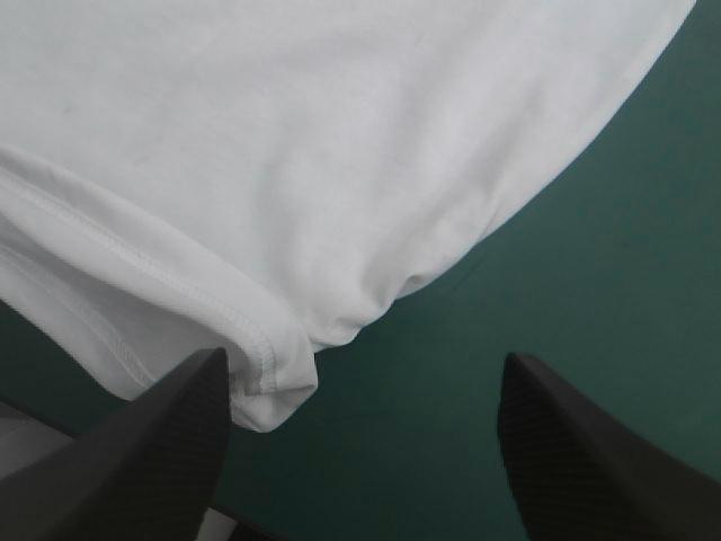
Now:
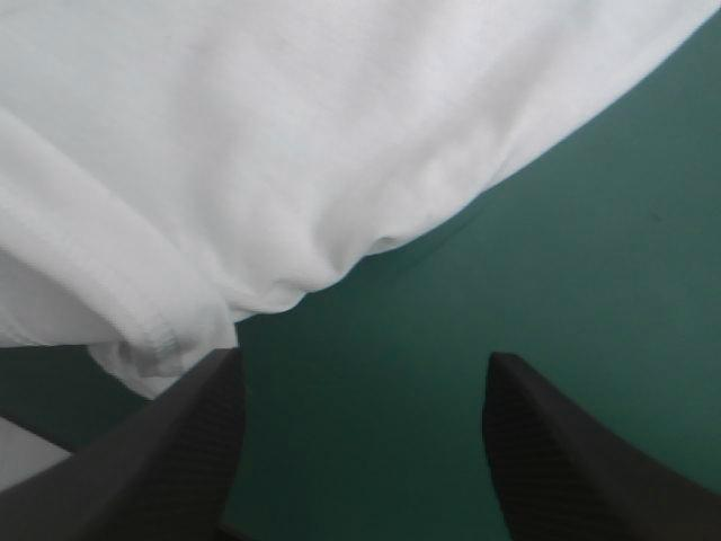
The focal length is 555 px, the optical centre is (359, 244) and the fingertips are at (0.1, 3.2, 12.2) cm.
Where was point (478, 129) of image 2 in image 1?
[471, 193]
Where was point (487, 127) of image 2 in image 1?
[477, 191]
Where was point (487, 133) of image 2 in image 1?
[478, 195]
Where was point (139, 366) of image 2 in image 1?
[244, 381]
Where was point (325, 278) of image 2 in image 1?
[372, 314]
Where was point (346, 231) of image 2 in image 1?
[384, 276]
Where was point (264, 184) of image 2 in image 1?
[321, 252]
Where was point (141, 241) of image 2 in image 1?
[246, 288]
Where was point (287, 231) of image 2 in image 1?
[341, 283]
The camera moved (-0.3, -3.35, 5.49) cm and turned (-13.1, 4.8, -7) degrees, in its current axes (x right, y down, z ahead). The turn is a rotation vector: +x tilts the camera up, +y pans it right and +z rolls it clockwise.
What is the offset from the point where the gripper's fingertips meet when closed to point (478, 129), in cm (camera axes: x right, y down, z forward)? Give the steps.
Match in image 1: (471, 193)
Lens distortion: small
With the camera's turn undone = (471, 193) rotated by (13.1, -4.8, 7) degrees = (441, 74)
Shift in y = 74 − 129 = -55 px
Pixels from centre = 74 − 244 = -170 px
Depth = (focal length × move down − pixels from centre × move ahead) ÷ shift = (555 × (-3.35) − (-170) × 5.49) ÷ (-55) = (-1859.25 − (-933.3)) ÷ (-55) = -925.95 ÷ (-55) = 16.8 cm
Right of the camera = (x − centre x) × depth ÷ focal length = (478 − 359) × 16.8 ÷ 555 = 3.6 cm
Down from the camera = (y − centre y) × depth ÷ focal length = (129 − 244) × 16.8 ÷ 555 = -3.5 cm
From the fingertips = (right, down, depth) − fingertips = (3.6, -3.5, 16.8) − (0.1, 3.2, 12.2) = (3.5, -6.7, 4.6) cm
Between the fingers? no
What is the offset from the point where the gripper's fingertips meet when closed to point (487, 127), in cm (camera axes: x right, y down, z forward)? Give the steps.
Match in image 1: (477, 191)
Lens distortion: small
With the camera's turn undone = (477, 191) rotated by (13.1, -4.8, 7) degrees = (447, 73)
Shift in y = 73 − 127 = -54 px
Pixels from centre = 73 − 244 = -171 px
Depth = (focal length × move down − pixels from centre × move ahead) ÷ shift = (555 × (-3.35) − (-171) × 5.49) ÷ (-54) = (-1859.25 − (-938.79)) ÷ (-54) = -920.46 ÷ (-54) = 17.0 cm
Right of the camera = (x − centre x) × depth ÷ focal length = (487 − 359) × 17.0 ÷ 555 = 3.9 cm
Down from the camera = (y − centre y) × depth ÷ focal length = (127 − 244) × 17.0 ÷ 555 = -3.6 cm
From the fingertips = (right, down, depth) − fingertips = (3.9, -3.6, 17.0) − (0.1, 3.2, 12.2) = (3.8, -6.8, 4.8) cm
Between the fingers? no
